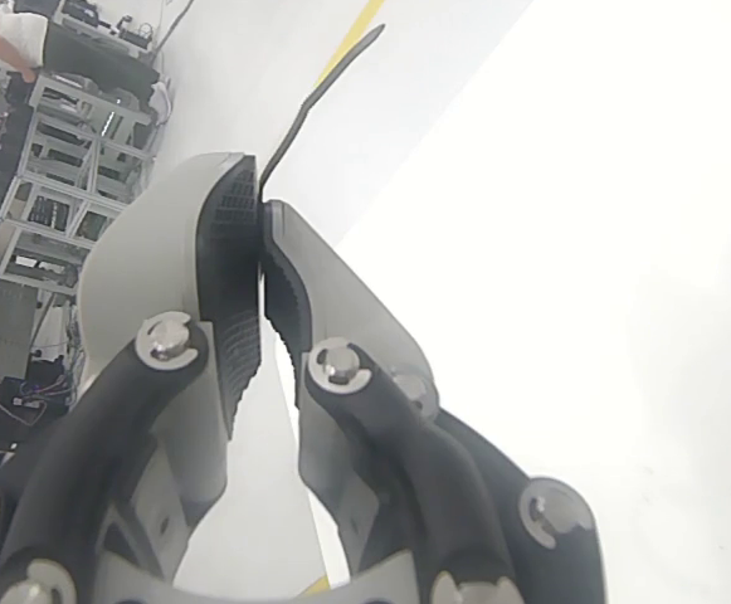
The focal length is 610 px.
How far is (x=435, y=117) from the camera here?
1.688 meters

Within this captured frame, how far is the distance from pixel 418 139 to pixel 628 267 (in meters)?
1.376

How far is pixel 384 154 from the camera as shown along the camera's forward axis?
183.9cm

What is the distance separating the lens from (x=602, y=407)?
1.370ft

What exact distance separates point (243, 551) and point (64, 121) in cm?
286.3

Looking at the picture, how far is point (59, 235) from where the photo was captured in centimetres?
348.1

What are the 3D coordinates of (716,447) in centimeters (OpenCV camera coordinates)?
(18.7, 7.7, 36.4)

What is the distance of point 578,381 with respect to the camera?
43.3cm

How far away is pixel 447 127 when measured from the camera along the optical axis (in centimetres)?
58.0

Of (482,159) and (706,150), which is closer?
(706,150)

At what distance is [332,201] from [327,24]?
32.47 inches

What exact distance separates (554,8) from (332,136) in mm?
1634

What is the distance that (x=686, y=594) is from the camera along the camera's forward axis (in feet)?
1.181

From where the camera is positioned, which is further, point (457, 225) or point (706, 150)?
point (457, 225)

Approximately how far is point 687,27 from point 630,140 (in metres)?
0.084

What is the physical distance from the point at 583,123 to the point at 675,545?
0.927 feet

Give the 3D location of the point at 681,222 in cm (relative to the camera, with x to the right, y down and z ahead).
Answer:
(19.5, -5.0, 40.1)

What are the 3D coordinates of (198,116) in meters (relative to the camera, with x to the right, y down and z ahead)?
(-0.933, -1.041, 3.231)

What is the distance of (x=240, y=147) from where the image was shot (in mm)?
2680

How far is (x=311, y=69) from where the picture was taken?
2304 mm
